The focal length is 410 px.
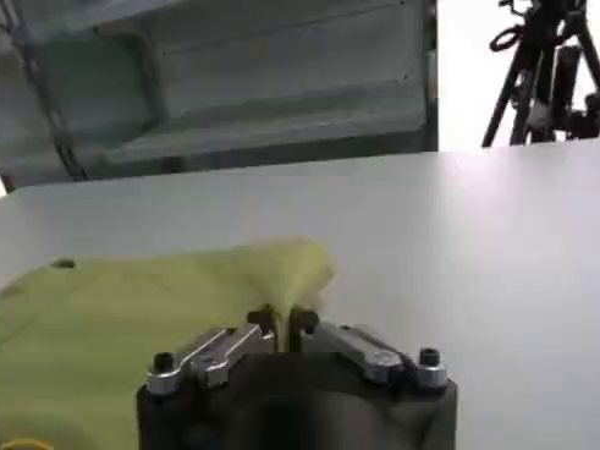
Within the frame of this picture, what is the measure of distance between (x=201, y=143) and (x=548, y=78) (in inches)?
32.37

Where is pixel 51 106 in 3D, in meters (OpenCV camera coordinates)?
(-0.657, -0.312, 1.029)

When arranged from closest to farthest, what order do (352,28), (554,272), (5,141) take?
(554,272) < (352,28) < (5,141)

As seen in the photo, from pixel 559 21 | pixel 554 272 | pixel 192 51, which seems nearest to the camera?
pixel 554 272

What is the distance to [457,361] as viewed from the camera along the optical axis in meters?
0.219

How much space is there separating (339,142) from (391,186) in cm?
88.4

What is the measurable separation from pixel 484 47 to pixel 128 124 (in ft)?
3.565

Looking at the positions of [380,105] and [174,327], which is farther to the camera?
[380,105]

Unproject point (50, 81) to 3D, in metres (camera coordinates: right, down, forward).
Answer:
(-0.652, -0.375, 1.017)

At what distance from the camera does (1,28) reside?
115.3 cm

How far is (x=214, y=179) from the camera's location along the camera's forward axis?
1.859ft

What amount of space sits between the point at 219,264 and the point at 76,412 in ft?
0.395

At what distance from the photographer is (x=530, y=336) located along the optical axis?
0.740 feet

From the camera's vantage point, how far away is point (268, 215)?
426 mm

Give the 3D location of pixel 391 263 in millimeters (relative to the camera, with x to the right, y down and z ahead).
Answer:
(68, 29, 310)

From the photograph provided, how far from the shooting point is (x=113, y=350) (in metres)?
0.227

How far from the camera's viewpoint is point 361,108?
103.4 cm

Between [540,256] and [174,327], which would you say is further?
[540,256]

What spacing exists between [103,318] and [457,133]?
1.240 m

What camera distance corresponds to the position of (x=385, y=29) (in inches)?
45.75

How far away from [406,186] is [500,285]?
180 millimetres

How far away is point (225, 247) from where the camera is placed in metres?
0.377

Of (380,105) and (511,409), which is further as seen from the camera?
(380,105)
